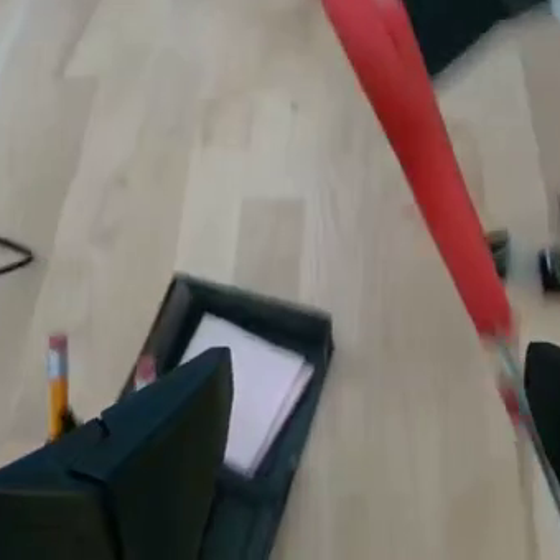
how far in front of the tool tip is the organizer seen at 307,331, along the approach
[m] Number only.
0.206

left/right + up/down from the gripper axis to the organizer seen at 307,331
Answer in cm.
2.2 to the left, 9.7 down

